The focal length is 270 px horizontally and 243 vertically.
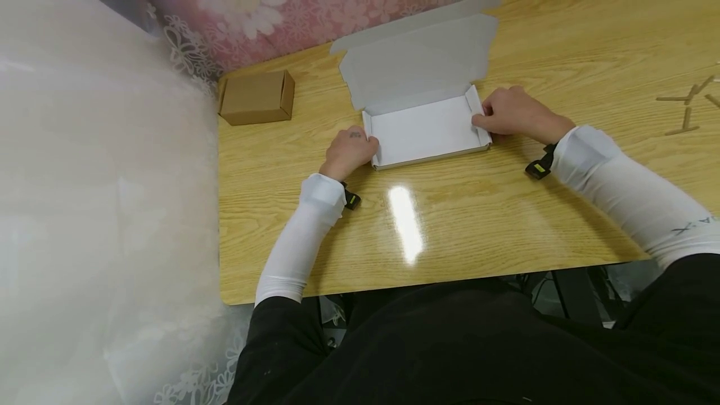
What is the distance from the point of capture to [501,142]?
18.35 inches

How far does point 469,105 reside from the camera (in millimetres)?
496

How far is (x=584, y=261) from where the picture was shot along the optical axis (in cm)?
40.4

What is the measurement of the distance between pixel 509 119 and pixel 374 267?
332 millimetres

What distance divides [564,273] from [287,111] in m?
0.654

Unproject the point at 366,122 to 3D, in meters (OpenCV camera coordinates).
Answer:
(0.022, -0.172, 0.521)

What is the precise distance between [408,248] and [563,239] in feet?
0.776

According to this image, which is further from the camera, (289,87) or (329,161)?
(289,87)

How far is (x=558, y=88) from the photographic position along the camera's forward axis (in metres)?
0.471

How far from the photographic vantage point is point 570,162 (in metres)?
0.347

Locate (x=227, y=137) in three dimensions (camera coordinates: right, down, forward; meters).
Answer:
(-0.292, -0.165, 0.620)

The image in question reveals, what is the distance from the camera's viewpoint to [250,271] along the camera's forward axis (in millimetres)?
527

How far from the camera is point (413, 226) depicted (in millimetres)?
474

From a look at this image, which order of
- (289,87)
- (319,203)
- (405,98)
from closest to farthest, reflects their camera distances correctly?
1. (319,203)
2. (405,98)
3. (289,87)

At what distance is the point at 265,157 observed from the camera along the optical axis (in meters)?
0.585

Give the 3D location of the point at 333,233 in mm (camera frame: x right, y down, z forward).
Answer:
(-40, 63, 507)

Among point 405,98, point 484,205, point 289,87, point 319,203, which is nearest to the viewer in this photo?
point 319,203

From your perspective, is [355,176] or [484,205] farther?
[355,176]

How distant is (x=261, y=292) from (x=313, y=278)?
122 millimetres

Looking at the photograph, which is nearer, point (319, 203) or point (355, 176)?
point (319, 203)

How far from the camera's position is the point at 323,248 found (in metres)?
0.506

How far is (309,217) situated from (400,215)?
170mm

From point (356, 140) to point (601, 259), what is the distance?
0.420 meters
